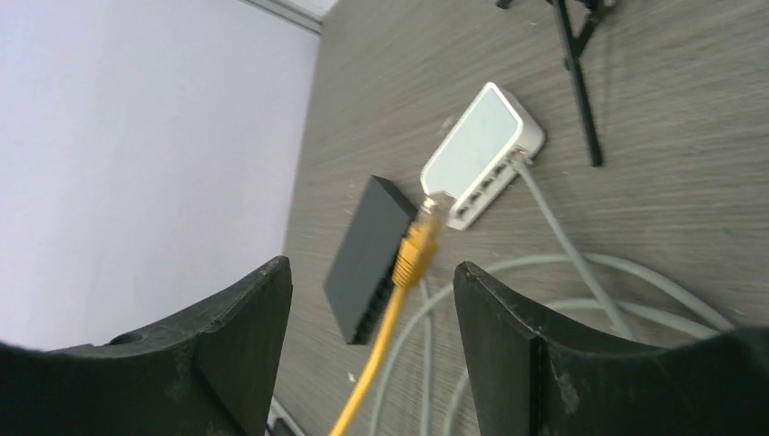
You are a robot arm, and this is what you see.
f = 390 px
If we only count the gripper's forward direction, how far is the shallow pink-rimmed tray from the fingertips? The camera can't see the shallow pink-rimmed tray from here.
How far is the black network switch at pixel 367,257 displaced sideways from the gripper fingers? left: 0.9 cm
